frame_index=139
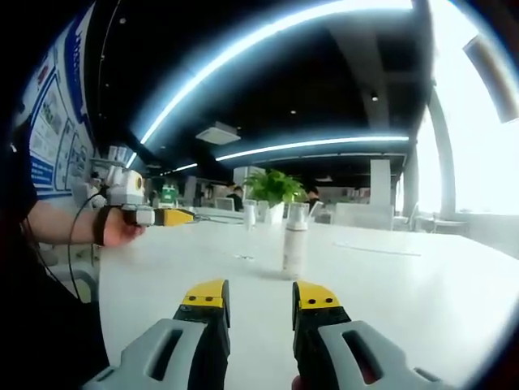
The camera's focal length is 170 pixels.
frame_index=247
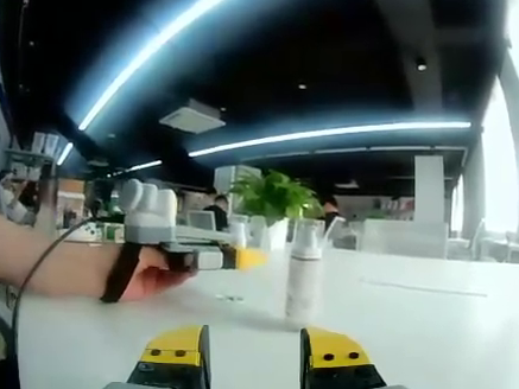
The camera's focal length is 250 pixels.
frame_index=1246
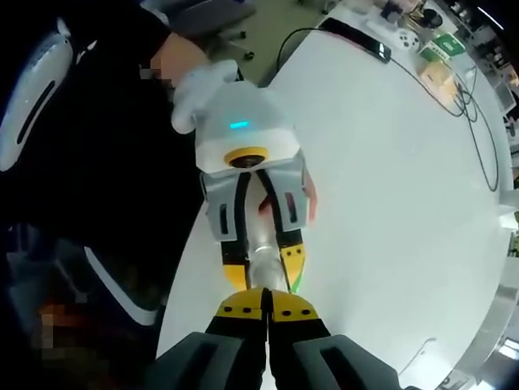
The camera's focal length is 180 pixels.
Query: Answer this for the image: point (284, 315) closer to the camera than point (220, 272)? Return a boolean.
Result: True
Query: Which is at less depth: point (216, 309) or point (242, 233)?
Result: point (242, 233)
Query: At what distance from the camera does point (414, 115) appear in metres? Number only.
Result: 0.23
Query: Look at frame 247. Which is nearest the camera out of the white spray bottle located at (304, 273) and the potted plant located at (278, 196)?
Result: white spray bottle
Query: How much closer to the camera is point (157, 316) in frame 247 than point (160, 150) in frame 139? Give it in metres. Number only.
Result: 4.44
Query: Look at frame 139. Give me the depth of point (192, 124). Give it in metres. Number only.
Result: 3.52
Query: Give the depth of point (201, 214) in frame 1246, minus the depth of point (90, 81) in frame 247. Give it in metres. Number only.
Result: -2.61
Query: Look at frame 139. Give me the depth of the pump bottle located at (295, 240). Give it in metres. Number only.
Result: 0.25
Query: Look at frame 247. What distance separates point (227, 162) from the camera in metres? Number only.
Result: 5.84
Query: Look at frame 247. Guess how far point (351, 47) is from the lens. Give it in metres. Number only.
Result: 2.26
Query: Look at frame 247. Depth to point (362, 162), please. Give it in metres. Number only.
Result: 5.17
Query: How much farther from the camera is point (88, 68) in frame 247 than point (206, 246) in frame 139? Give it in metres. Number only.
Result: 2.16
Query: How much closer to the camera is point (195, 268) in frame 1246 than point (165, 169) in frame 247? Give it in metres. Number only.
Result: 5.42
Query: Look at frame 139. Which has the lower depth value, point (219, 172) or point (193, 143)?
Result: point (193, 143)
